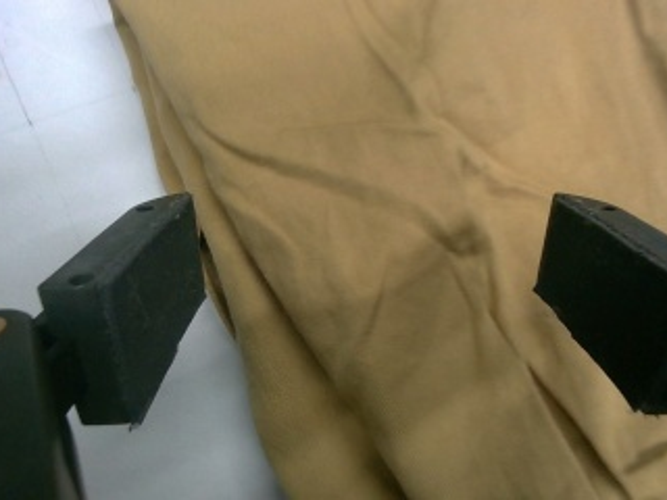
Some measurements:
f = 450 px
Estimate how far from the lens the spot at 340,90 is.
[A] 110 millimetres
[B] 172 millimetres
[A]
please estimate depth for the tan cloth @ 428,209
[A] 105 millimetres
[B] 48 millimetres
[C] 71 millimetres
[A]
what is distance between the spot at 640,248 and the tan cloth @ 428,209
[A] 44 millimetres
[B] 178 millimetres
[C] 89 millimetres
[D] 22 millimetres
[A]
